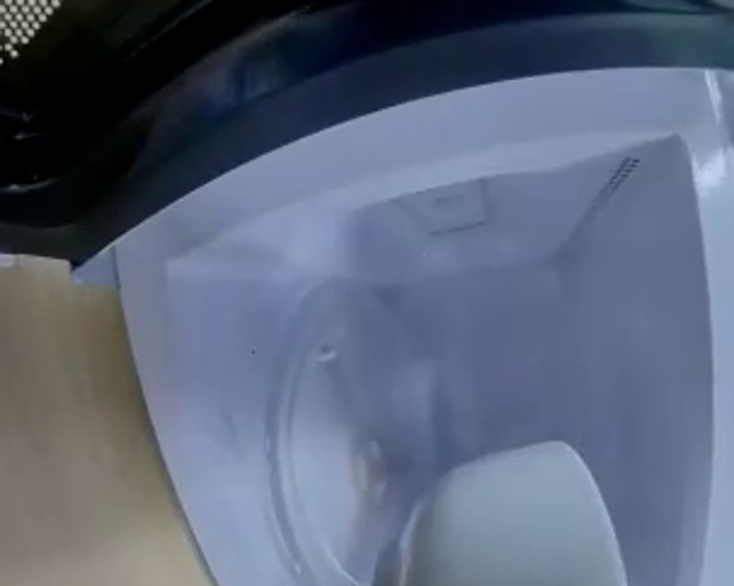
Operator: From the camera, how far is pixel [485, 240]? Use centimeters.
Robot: Around 29.6 centimeters.
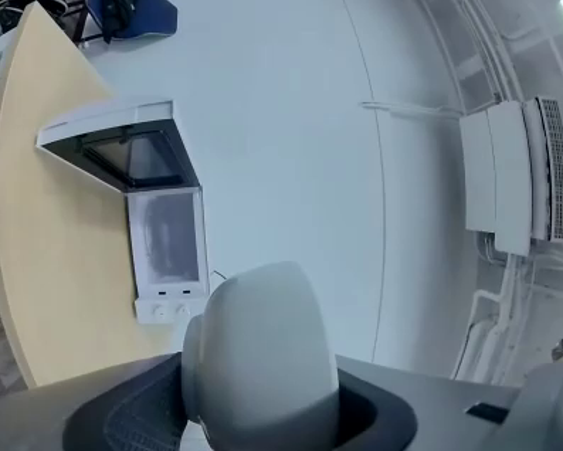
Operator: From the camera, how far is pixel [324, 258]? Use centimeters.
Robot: Around 130.6 centimeters.
